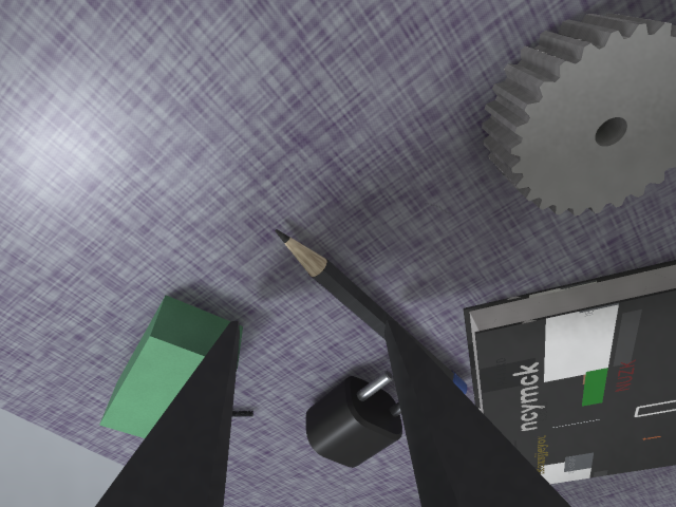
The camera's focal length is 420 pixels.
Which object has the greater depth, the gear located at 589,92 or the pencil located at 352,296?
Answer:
the pencil
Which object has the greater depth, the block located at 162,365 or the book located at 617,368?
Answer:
the book
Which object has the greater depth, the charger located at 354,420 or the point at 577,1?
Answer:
the charger located at 354,420
